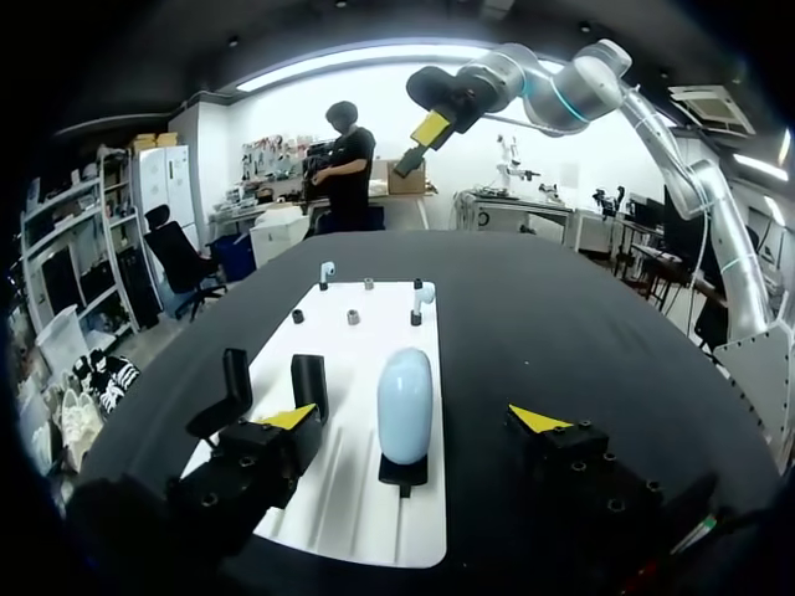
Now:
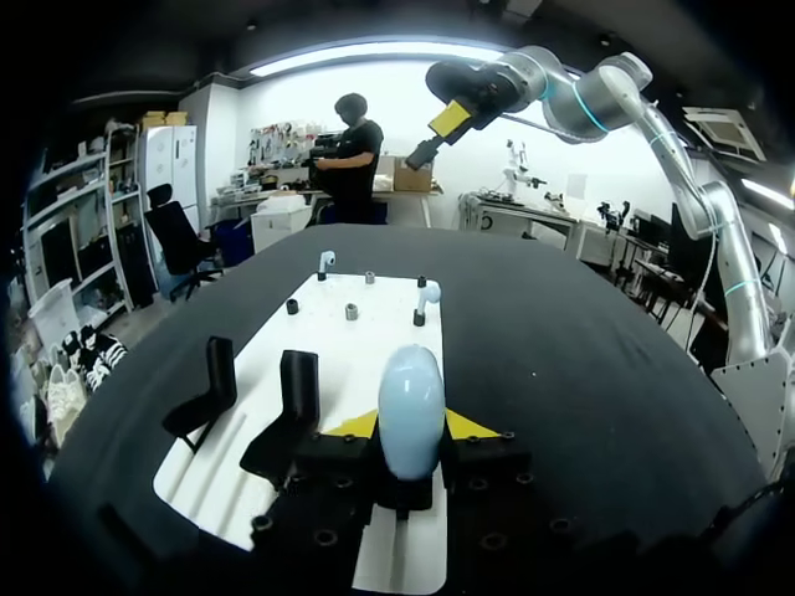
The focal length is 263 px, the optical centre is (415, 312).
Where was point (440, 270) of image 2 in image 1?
[436, 271]
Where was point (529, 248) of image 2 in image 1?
[523, 244]
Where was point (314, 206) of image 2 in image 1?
[312, 216]
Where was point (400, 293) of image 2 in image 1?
[397, 296]
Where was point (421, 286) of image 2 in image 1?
[417, 288]
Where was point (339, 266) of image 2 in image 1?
[339, 275]
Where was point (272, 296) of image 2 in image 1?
[278, 307]
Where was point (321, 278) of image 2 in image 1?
[323, 288]
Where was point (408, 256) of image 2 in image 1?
[404, 260]
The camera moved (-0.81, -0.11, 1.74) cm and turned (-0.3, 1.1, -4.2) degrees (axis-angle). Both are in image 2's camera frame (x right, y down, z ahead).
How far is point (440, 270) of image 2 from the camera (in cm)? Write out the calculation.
Same point in image 1: (436, 271)
Lens distortion: small
Corrected for the turn = (436, 271) rotated by (0.3, -1.1, 4.2) degrees = (434, 271)
Parallax in x = 434 - 440 = -6 px, too small to triangulate
Estimated depth ~ 37.5 cm
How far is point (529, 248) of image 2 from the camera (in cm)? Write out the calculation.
Same point in image 1: (523, 244)
Lens distortion: too large to triangulate
Estimated depth ~ 55.6 cm
